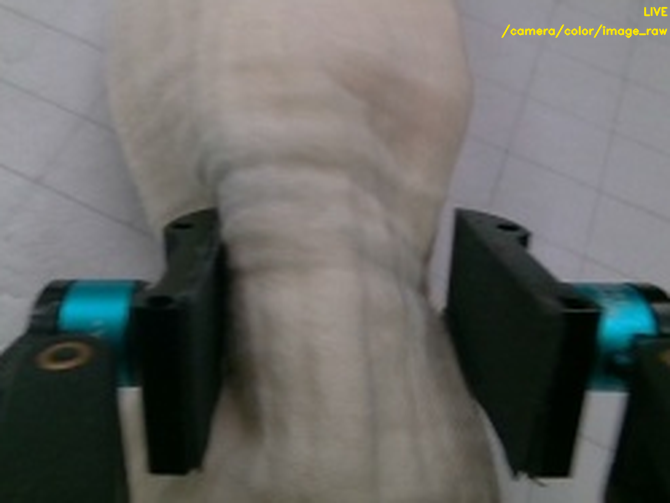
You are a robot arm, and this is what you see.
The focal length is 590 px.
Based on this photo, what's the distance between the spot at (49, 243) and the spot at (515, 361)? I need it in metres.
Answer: About 0.096 metres
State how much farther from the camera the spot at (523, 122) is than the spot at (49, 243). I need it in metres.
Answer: About 0.035 metres
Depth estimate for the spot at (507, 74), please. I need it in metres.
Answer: About 0.160 metres
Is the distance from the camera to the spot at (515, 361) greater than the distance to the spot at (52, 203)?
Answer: No
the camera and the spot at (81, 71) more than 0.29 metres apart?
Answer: No
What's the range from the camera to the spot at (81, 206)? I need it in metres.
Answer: About 0.125 metres
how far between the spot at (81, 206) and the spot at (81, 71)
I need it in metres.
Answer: About 0.038 metres
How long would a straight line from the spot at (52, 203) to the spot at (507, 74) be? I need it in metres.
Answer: About 0.121 metres
